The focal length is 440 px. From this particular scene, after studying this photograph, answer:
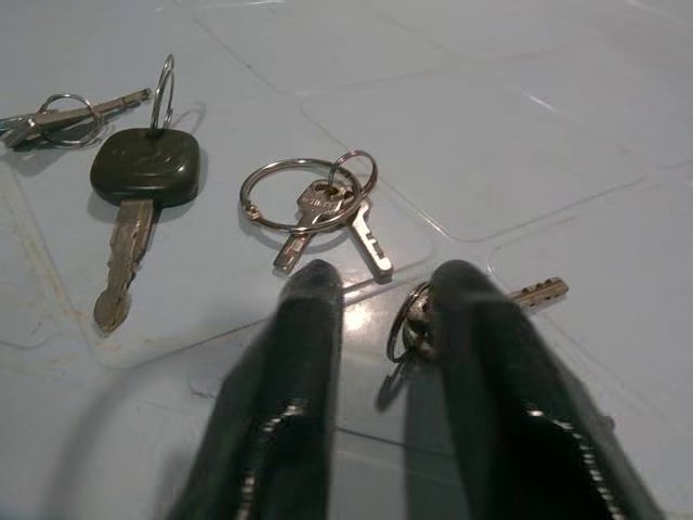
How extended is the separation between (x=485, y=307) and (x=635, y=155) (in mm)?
153

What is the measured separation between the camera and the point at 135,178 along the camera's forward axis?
13.4 centimetres

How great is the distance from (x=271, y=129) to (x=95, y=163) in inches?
2.51

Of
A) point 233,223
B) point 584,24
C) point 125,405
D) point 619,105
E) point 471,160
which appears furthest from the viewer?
point 584,24

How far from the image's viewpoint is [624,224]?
155mm

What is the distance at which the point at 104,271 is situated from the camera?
122 mm

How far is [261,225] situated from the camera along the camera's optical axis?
13.7 cm

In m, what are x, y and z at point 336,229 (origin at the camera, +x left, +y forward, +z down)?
(0.003, 0.139, -0.009)

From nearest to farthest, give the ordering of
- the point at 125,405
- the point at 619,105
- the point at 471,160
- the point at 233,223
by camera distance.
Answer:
the point at 125,405 → the point at 233,223 → the point at 471,160 → the point at 619,105

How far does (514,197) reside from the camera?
160mm

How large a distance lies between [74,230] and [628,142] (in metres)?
0.220

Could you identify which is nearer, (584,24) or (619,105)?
(619,105)

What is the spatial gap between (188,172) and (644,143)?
0.194m

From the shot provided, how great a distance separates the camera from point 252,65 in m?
0.211

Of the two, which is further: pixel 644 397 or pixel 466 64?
pixel 466 64

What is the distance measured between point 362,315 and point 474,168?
3.32 inches

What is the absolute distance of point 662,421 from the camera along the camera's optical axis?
0.106m

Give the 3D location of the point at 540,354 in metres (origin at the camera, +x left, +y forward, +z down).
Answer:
(-0.031, 0.069, 0.015)

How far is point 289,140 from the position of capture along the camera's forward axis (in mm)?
170

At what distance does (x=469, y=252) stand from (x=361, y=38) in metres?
0.165

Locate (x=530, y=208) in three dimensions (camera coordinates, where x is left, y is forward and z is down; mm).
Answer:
(-65, 156, -17)

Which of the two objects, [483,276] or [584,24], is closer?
[483,276]

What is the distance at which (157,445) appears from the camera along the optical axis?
93mm
